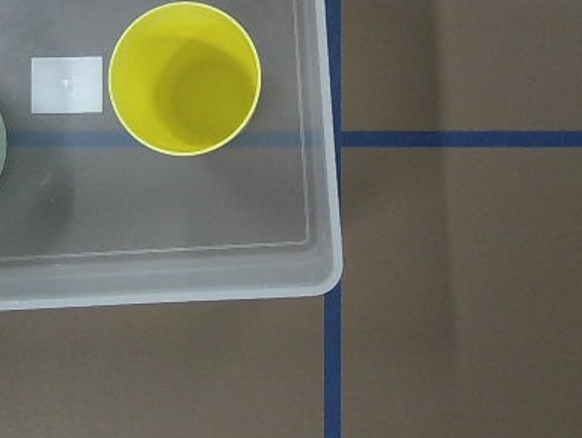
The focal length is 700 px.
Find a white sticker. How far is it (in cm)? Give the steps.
Position in the image: (65, 83)
Endpoints: (67, 58), (67, 112)
Apparent size = 112 − 58 = 54 px
Real size ≈ 3.4 cm
Depth = focal length × real size / apparent size = 700 × 3.4 / 54 = 44.1 cm
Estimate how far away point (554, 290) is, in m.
0.41
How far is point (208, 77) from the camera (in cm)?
42.7
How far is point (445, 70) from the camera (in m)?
0.42
